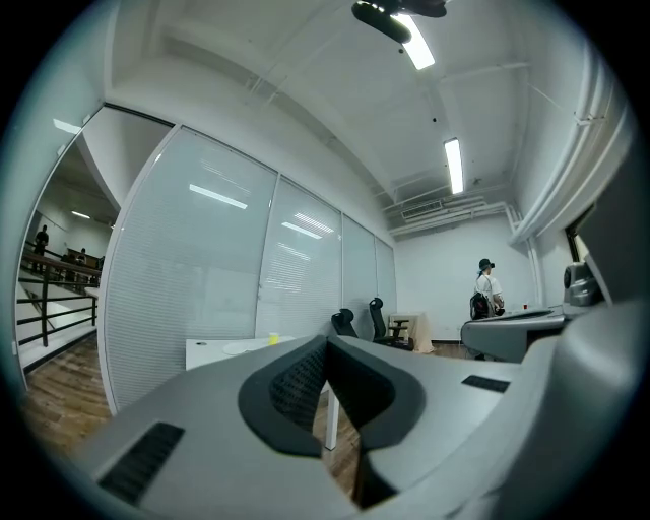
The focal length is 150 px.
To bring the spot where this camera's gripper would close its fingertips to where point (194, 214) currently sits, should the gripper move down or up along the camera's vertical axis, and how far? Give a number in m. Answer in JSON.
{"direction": "up", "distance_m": 0.348}

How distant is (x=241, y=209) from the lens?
3.674 feet

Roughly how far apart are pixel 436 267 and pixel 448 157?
7.552ft

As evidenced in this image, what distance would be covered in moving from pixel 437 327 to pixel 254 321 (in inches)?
132.74

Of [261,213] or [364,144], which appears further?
[364,144]

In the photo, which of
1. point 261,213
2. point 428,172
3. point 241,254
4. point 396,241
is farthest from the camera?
point 396,241

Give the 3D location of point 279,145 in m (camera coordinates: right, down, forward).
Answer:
(-0.523, -1.295, 1.500)

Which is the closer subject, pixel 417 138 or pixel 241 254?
pixel 241 254

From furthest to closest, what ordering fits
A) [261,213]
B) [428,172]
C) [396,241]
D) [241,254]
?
[396,241] → [428,172] → [261,213] → [241,254]

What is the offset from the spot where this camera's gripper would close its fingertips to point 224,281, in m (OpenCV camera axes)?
(-0.711, 0.119, 0.846)

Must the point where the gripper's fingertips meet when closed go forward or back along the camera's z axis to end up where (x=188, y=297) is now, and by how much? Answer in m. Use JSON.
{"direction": "forward", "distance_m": 0.648}

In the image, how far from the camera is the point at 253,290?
3.613ft

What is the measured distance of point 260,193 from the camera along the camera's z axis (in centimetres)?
127.0

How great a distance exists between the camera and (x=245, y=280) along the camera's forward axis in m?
1.07

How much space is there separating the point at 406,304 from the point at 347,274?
2063 mm

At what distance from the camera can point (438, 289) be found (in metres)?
2.79

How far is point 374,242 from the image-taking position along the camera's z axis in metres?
2.81

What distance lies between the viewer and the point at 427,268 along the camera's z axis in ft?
10.03

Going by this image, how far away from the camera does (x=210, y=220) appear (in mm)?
933

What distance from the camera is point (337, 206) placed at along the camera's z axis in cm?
210.2

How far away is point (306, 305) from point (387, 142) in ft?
8.60

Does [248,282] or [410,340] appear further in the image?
[410,340]

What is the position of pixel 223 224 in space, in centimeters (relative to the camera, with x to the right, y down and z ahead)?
(-75.2, -24.2, 100.5)

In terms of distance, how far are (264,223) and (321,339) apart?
132.7cm

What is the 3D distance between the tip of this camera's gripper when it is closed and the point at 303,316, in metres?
1.40

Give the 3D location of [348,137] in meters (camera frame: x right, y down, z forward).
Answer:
(0.355, -1.788, 1.920)

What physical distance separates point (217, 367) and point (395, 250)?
4034 millimetres
